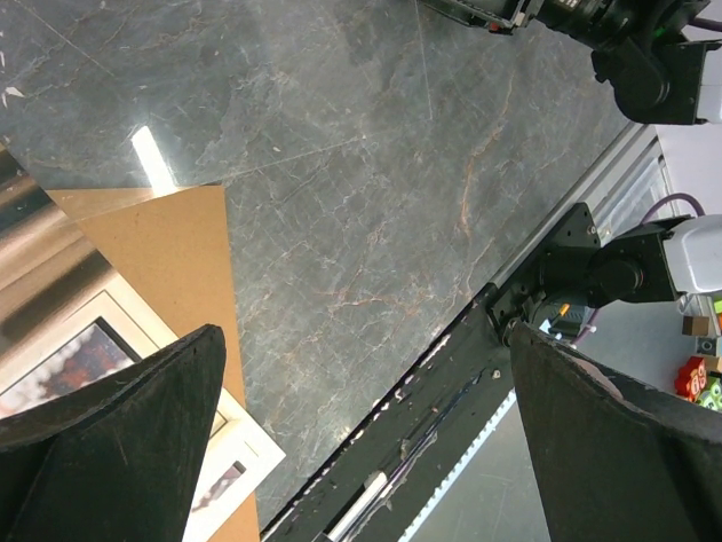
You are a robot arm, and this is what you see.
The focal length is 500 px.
The distance between the lens and pixel (661, 207) is sixty-nine centimetres.
In this photo, of pixel (454, 163) and pixel (14, 199), the more distant one is pixel (454, 163).
Pixel (381, 174) has a depth from the camera of forty-two centimetres.
Along the camera's viewing axis, pixel (169, 215) is thirty-two centimetres out.
In this image, the depth of pixel (168, 225) is roughly thirty-two centimetres.
The camera sees pixel (103, 354) at a depth of thirty-one centimetres.
